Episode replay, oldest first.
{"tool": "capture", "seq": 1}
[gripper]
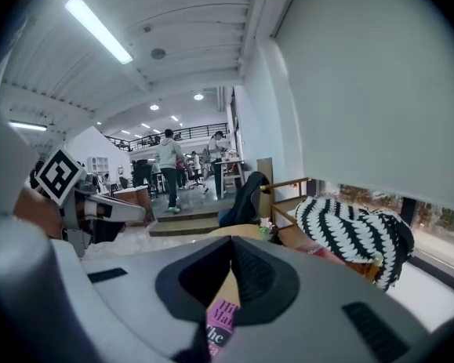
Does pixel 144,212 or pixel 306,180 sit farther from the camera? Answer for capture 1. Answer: pixel 306,180
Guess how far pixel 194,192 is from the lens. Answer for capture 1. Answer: around 3.35 meters
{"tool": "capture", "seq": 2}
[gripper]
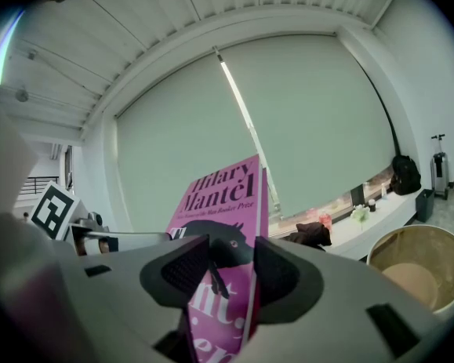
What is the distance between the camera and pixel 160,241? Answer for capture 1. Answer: around 1.53 meters
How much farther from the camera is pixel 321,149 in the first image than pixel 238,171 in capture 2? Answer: 0.60 meters
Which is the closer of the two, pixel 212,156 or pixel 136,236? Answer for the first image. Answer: pixel 136,236
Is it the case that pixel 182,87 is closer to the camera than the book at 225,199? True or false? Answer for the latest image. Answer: false
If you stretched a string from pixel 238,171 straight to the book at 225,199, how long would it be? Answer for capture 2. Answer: around 0.04 meters
